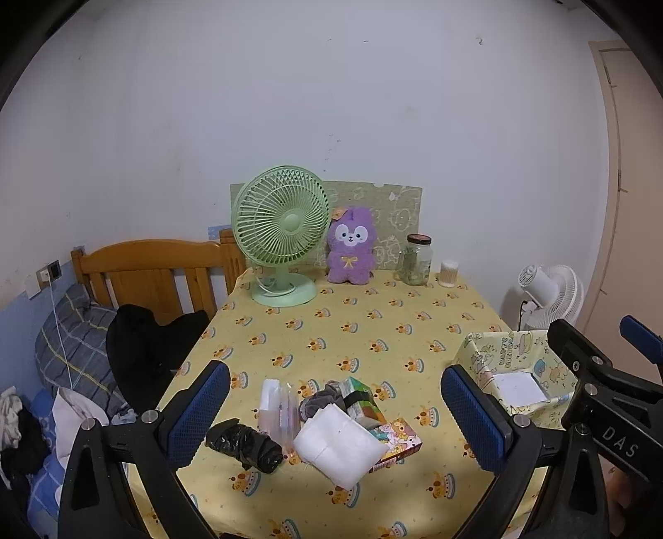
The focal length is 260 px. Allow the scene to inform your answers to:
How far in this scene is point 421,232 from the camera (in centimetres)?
77.5

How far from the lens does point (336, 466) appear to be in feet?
0.75

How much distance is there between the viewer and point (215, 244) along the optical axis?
2.460 ft

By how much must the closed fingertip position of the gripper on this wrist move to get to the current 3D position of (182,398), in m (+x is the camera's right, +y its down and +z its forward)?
(-0.055, 0.005, -0.055)

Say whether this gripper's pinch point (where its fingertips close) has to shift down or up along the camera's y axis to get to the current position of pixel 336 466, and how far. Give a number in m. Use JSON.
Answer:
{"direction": "down", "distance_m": 0.155}

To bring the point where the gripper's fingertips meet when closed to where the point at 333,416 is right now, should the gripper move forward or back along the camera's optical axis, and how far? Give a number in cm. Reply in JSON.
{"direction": "forward", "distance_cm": 13.2}

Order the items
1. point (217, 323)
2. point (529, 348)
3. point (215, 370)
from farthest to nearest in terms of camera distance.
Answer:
point (217, 323) → point (529, 348) → point (215, 370)

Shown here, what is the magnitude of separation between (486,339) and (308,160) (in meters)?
0.65

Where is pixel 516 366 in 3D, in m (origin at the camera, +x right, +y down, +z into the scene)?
(0.323, 0.136, 0.353)

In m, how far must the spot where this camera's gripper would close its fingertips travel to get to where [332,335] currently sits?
0.38

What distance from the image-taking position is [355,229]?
0.70 metres

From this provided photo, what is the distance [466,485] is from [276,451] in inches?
9.14

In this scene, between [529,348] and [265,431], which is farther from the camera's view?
[529,348]

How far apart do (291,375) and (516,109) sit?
3.510ft

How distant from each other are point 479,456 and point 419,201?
0.78 metres

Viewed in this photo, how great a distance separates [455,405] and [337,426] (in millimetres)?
197

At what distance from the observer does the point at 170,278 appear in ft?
2.63

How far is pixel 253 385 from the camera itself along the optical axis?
37.3 centimetres

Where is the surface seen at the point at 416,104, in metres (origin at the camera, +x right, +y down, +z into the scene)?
(0.249, -0.559, 0.592)

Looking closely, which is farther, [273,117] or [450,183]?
[450,183]

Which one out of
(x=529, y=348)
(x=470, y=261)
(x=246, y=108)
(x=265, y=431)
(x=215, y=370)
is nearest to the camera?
(x=215, y=370)

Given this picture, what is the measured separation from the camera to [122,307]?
2.050 feet

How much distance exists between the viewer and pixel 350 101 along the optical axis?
59.5 centimetres

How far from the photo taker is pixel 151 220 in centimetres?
72.4

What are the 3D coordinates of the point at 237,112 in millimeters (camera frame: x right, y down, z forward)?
(-291, -535, 595)

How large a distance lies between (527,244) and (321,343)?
880 mm

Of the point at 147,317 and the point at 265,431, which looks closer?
the point at 265,431
